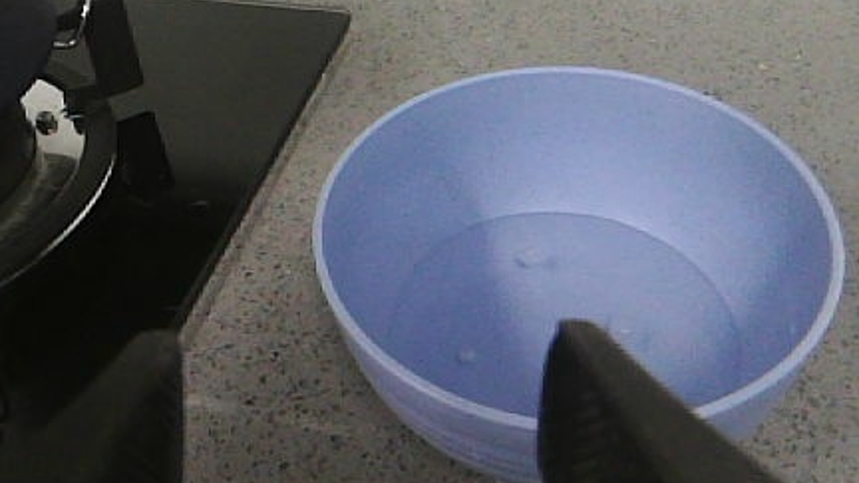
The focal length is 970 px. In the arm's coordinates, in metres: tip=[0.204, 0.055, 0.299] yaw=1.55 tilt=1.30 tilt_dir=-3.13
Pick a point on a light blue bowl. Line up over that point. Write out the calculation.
Light blue bowl: at (517, 201)
Where the gripper would land: below the image
Error right in the image ≈ 0.039 m
Error up in the image ≈ 0.198 m
Image right, in the arm's axes = (cos(yaw), sin(yaw)) = (cos(1.55), sin(1.55)) = (0.021, 1.000)
Image up, in the arm's axes = (-sin(yaw), cos(yaw)) = (-1.000, 0.021)
Move = error right · image right + error up · image up = 0.039 · (0.021, 1.000) + 0.198 · (-1.000, 0.021) = (-0.197, 0.043) m
Target = tip + move = (0.204, 0.055) + (-0.197, 0.043) = (0.007, 0.098) m
Distance to move = √((-0.197)² + 0.043²) = 0.202 m
Lined up already (within 0.02 m)? 0.202 ≥ 0.02, so no
